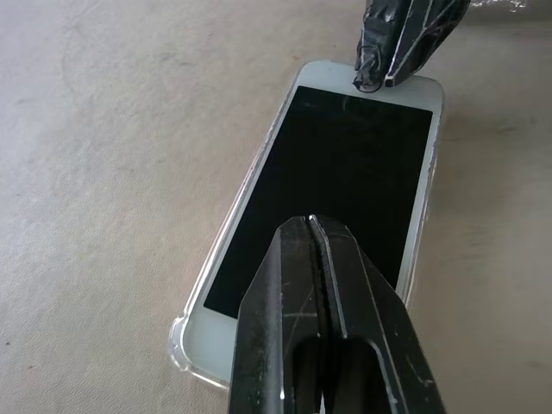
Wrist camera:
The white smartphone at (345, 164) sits 121mm from the camera.
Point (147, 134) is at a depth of 145mm.
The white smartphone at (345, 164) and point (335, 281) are 66mm apart.
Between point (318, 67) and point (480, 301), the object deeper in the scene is point (318, 67).
